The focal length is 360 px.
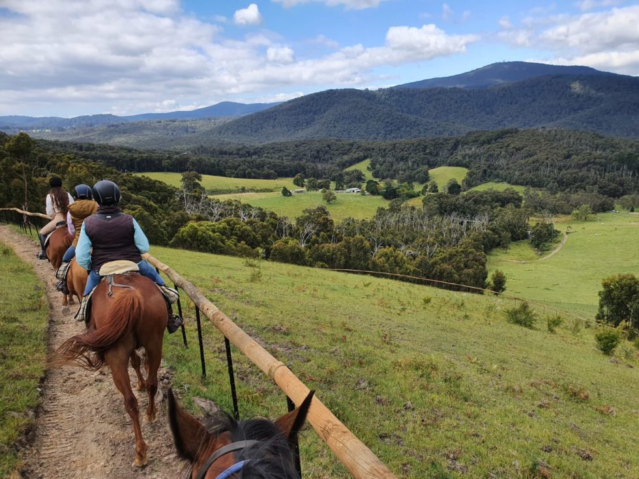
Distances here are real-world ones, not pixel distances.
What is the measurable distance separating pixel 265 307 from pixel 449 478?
8664 millimetres

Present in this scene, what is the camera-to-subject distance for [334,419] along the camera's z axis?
7.98 ft

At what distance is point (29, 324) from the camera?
7465 mm

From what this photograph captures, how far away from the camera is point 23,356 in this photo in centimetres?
607

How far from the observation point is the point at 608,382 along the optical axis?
11648 mm

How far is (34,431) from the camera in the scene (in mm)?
4492

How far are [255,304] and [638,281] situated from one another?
3689 centimetres

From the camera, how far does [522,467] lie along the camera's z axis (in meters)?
5.20

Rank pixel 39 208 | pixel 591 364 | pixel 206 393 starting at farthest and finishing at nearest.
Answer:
pixel 39 208 > pixel 591 364 > pixel 206 393

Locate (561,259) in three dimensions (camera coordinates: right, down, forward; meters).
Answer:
(46.19, 3.73, 69.06)

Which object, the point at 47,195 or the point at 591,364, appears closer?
the point at 47,195

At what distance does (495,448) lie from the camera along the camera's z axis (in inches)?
223

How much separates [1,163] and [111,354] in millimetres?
33062

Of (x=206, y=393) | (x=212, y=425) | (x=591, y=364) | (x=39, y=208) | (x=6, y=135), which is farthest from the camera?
(x=6, y=135)

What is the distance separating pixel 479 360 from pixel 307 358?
5.71 metres

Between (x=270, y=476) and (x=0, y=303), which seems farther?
(x=0, y=303)

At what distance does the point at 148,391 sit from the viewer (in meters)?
5.09

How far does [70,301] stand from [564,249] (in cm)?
8844

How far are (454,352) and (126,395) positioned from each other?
10.1m

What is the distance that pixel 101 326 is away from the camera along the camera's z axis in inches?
164

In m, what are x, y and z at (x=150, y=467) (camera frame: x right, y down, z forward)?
(-1.95, 2.63, 4.18)

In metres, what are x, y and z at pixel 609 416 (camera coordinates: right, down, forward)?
(6.94, 4.22, 8.65)

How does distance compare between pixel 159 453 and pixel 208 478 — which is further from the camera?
pixel 159 453
